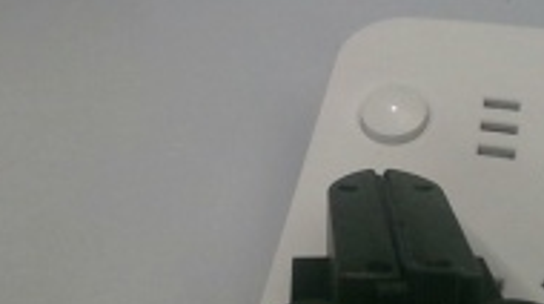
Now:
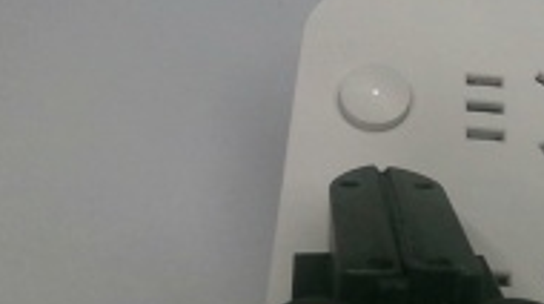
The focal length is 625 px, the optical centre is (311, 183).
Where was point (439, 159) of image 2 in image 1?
[448, 172]
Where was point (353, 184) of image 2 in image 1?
[352, 188]
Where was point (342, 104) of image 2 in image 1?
[361, 118]
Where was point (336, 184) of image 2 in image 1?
[335, 188]
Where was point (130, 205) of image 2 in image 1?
[171, 209]
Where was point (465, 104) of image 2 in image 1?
[479, 124]
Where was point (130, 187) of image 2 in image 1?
[174, 194]
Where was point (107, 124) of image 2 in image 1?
[163, 139]
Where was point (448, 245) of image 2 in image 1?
on the gripper
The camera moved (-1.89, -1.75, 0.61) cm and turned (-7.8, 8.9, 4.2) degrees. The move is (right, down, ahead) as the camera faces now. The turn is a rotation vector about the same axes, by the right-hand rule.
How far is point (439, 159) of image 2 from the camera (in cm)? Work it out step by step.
Match in image 1: (448, 172)
Lens distortion: small
With the camera's turn undone = (448, 172) rotated by (7.8, -8.9, -4.2) degrees = (346, 81)
Parallax in x = 346 − 439 = -93 px
Pixels from centre = 346 − 311 = 35 px
Depth = (focal length × move right − pixels from centre × move ahead) / parallax = (625 × (-1.89) − 35 × 0.61) / (-93) = (-1181.25 − 21.35) / (-93) = -1202.6 / (-93) = 12.9 cm
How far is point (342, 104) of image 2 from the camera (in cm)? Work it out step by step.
Match in image 1: (361, 118)
Lens distortion: small
With the camera's turn undone = (361, 118) rotated by (7.8, -8.9, -4.2) degrees = (255, 30)
Parallax in x = 255 − 342 = -87 px
Pixels from centre = 255 − 311 = -56 px
Depth = (focal length × move right − pixels from centre × move ahead) / parallax = (625 × (-1.89) − (-56) × 0.61) / (-87) = (-1181.25 − (-34.16)) / (-87) = -1147.09 / (-87) = 13.2 cm
